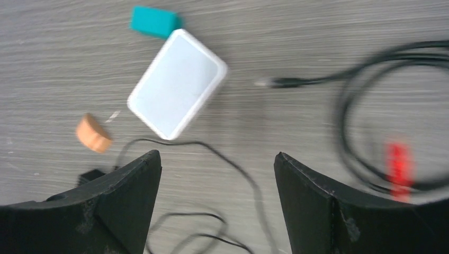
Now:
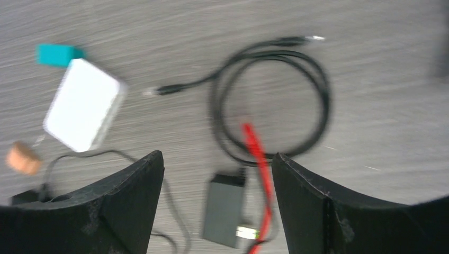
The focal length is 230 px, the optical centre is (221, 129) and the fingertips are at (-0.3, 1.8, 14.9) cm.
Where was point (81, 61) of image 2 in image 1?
[183, 33]
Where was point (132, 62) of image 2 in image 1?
[241, 42]
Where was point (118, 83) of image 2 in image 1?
[221, 66]
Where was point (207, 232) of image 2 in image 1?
out of view
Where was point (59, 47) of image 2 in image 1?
[156, 13]
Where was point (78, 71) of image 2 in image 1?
[176, 45]
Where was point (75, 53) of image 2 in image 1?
[177, 22]
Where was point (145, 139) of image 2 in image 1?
[242, 136]
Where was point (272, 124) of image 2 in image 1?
[411, 144]
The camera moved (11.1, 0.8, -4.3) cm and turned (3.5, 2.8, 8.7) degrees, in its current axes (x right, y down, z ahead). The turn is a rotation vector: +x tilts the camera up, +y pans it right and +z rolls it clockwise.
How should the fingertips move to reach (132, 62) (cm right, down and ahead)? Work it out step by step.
Match in image 1: (241, 42)
Lens distortion: small
Corrected for the turn = (241, 42) rotated by (-3.5, -2.8, -8.7) degrees = (217, 57)
Disparity in x = 217 - 132 = 85 px
Pixels from centre = 217 - 221 = -4 px
Depth = (focal length * move right - pixels from centre * move ahead) / disparity = (230 * 11.1 - (-4) * (-4.3)) / 85 = (2553 - 17.2) / 85 = 2535.8 / 85 = 29.8 cm
Right of the camera ≈ -11.7 cm
Down from the camera ≈ -8.8 cm
From the fingertips = (right, down, depth) - fingertips = (-11.7, -8.8, 29.8) - (-0.3, 1.8, 14.9) = (-11.4, -10.6, 14.9) cm
Would closing now pinch that exact spot? no
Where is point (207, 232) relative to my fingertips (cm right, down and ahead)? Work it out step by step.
Match in image 1: out of view, so can't triangulate
Estimated depth ≈ 25.6 cm
Right of the camera = (x - centre x) * depth / focal length = (207 - 221) * 25.6 / 230 = -1.6 cm
Down from the camera = (y - centre y) * depth / focal length = (232 - 129) * 25.6 / 230 = 11.5 cm
From the fingertips = (right, down, depth) - fingertips = (-1.6, 11.5, 25.6) - (-0.3, 1.8, 14.9) = (-1.3, 9.7, 10.7) cm
Would closing now pinch that exact spot? no
